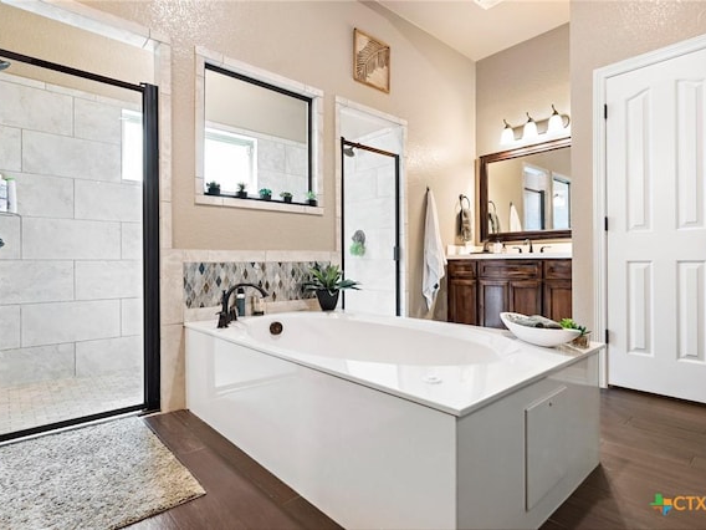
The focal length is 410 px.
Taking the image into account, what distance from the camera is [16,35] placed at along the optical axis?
8.49 ft

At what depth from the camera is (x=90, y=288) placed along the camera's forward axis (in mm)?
3160

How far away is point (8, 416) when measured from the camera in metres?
2.30

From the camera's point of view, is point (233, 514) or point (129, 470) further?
point (129, 470)

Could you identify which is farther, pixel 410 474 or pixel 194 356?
pixel 194 356

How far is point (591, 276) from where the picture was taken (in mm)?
2790

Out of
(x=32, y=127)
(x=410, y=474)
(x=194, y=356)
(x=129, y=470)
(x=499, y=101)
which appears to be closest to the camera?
(x=410, y=474)

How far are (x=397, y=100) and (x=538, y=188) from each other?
1.57 m

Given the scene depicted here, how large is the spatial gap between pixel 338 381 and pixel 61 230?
277cm

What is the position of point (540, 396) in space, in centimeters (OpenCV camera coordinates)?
(59, 42, 129)

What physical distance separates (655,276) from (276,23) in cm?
300

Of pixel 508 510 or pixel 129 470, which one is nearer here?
pixel 508 510

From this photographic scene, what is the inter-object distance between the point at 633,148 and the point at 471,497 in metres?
2.56

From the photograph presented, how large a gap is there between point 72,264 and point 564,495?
3.38 metres

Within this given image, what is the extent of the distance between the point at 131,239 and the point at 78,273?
0.43 metres

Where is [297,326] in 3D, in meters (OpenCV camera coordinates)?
(-0.36, 0.40, 2.69)

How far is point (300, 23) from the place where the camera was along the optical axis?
2987 mm

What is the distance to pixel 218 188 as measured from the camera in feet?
8.67

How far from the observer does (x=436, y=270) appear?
12.5 ft

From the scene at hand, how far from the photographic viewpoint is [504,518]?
3.75 feet

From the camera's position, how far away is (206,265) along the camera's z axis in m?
2.58

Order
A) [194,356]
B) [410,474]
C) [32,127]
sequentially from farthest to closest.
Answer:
[32,127] > [194,356] > [410,474]

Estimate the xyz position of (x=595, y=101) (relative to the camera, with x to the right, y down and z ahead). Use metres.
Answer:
(1.65, -1.11, 2.77)
